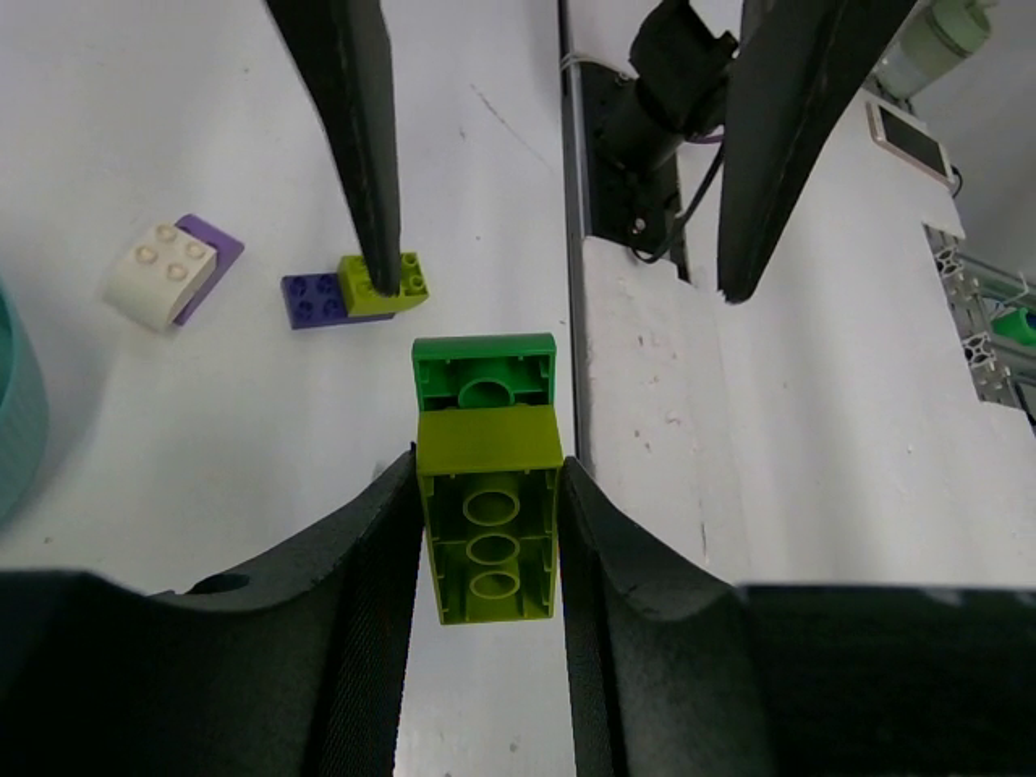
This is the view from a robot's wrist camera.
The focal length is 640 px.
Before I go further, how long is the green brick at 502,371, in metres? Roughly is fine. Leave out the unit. 0.03
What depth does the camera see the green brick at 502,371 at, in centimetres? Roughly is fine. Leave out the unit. 14
